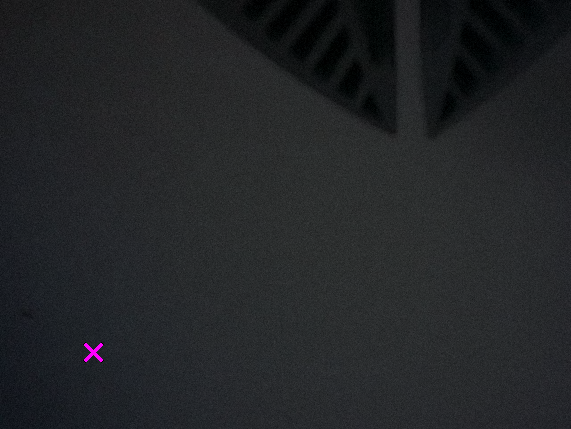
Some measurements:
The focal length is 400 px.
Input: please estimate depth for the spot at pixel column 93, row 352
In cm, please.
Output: 15.3
